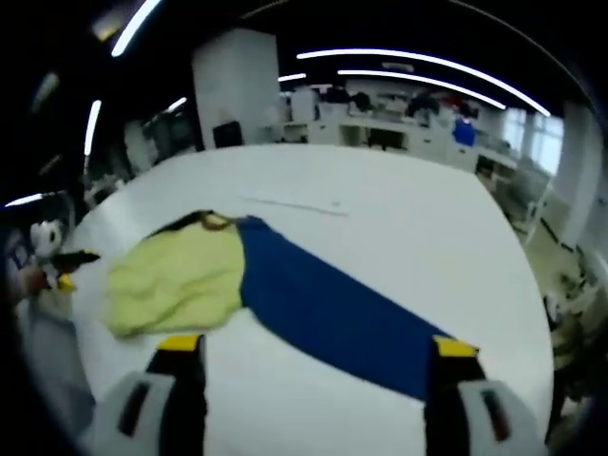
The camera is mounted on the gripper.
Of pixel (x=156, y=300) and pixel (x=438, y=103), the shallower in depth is pixel (x=156, y=300).
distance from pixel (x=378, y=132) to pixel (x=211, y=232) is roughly 3065 millimeters
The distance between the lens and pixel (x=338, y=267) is 290 millimeters.
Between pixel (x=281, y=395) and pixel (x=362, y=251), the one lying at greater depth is pixel (x=362, y=251).
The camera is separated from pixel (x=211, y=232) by 372 millimeters.
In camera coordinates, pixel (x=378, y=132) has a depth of 2604 millimeters.
